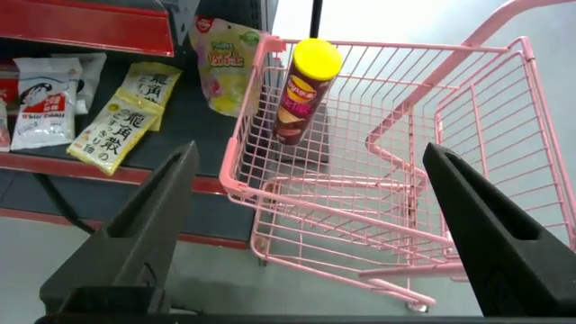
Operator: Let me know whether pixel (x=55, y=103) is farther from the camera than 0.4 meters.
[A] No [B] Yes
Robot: [B] Yes
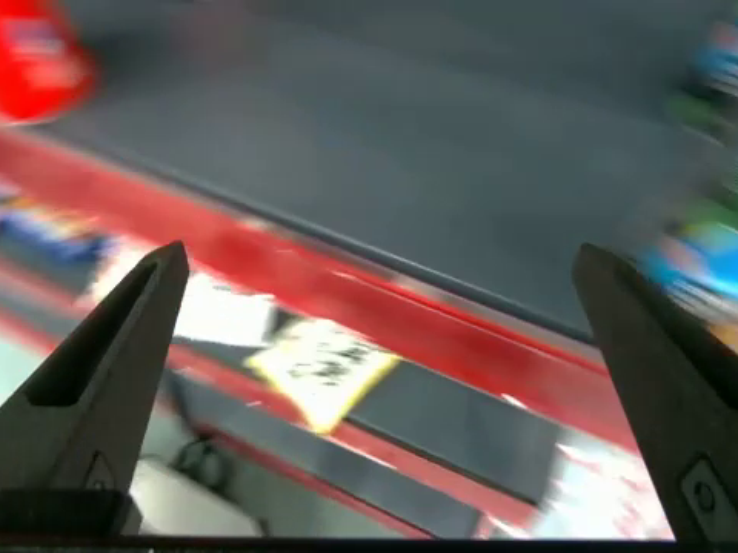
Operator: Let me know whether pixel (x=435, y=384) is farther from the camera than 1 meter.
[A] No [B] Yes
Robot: [A] No
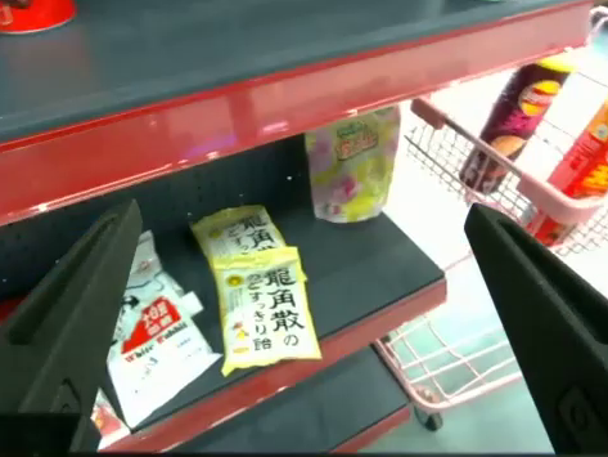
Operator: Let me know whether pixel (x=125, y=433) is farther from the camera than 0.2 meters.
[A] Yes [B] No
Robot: [A] Yes
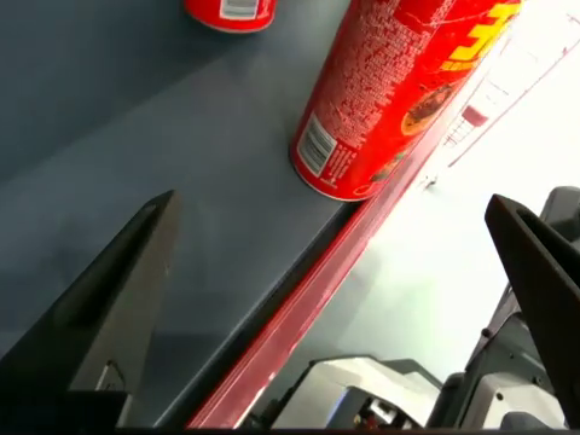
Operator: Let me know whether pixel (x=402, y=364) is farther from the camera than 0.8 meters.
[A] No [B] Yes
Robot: [B] Yes
